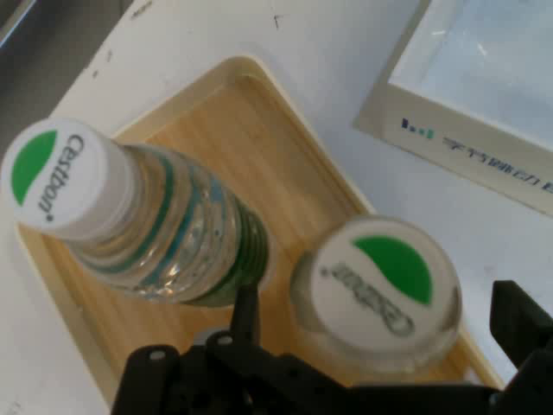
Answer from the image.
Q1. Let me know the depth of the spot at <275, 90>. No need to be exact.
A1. ~32 centimeters

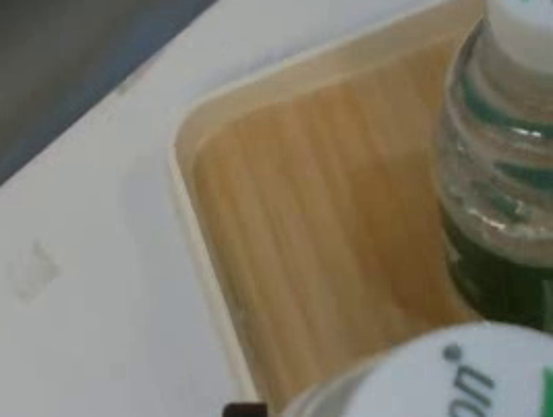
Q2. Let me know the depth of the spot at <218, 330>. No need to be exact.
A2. ~44 centimeters

